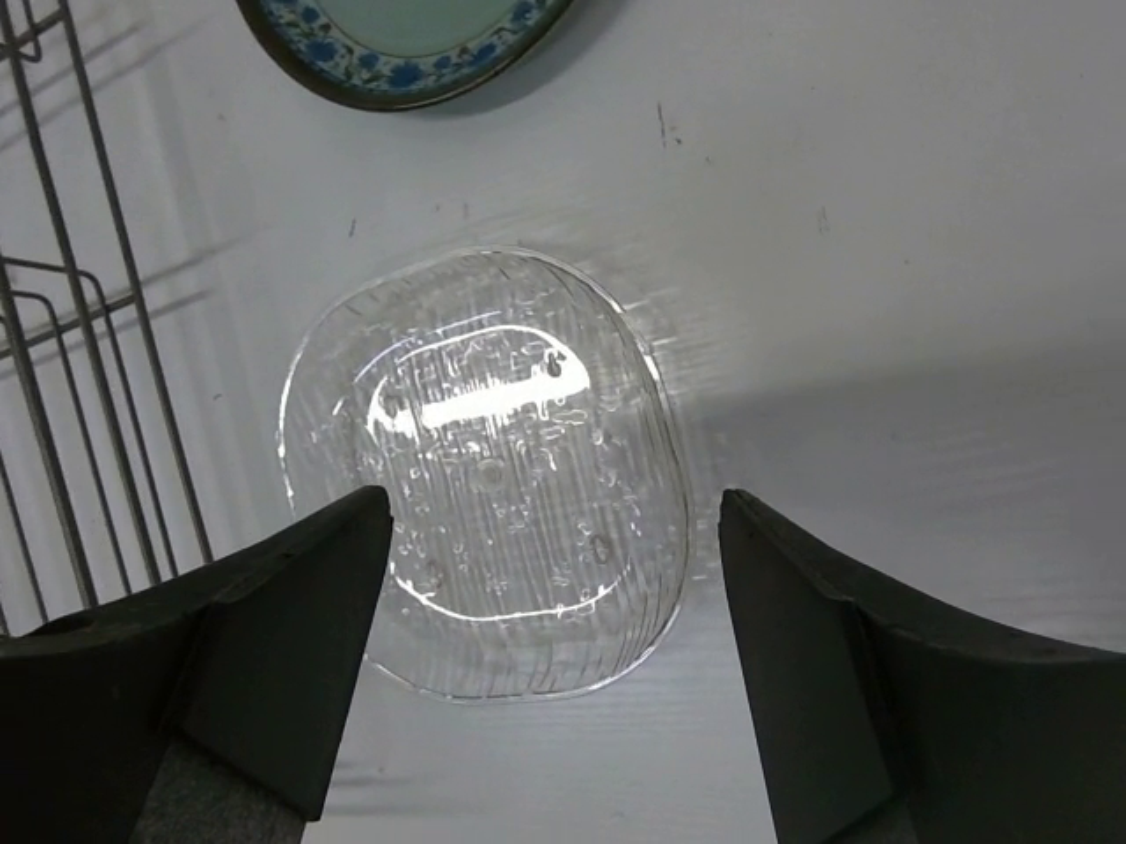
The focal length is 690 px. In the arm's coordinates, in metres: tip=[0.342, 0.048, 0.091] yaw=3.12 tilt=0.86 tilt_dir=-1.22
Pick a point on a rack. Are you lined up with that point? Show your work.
Rack: at (80, 449)
Going straight down, the gripper lands at: (650, 460)
Offset right in the picture ≈ -0.267 m
Offset up in the picture ≈ -0.011 m
Picture right, in the arm's axes = (cos(yaw), sin(yaw)) = (cos(3.12), sin(3.12)) = (-1.000, 0.022)
Picture up, in the arm's axes = (-sin(yaw), cos(yaw)) = (-0.022, -1.000)
Move = offset right × picture right + offset up × picture up = -0.267 × (-1.000, 0.022) + (-0.011) × (-0.022, -1.000) = (0.267, 0.005) m
New position = tip + move = (0.342, 0.048) + (0.267, 0.005) = (0.609, 0.053) m
Distance to move = √(0.267² + 0.005²) = 0.267 m
Lined up (within 0.02 m)? 0.267 ≥ 0.02, so no
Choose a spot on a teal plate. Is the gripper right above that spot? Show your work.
Teal plate: at (370, 53)
Going straight down, the gripper lands at: (650, 460)
Offset right in the picture ≈ -0.096 m
Offset up in the picture ≈ 0.133 m
Picture right, in the arm's axes = (cos(yaw), sin(yaw)) = (cos(3.12), sin(3.12)) = (-1.000, 0.022)
Picture up, in the arm's axes = (-sin(yaw), cos(yaw)) = (-0.022, -1.000)
Move = offset right × picture right + offset up × picture up = -0.096 × (-1.000, 0.022) + 0.133 × (-0.022, -1.000) = (0.093, -0.135) m
New position = tip + move = (0.342, 0.048) + (0.093, -0.135) = (0.435, -0.087) m
Distance to move = √(0.093² + (-0.135)²) = 0.164 m
Lined up (within 0.02 m)? 0.164 ≥ 0.02, so no
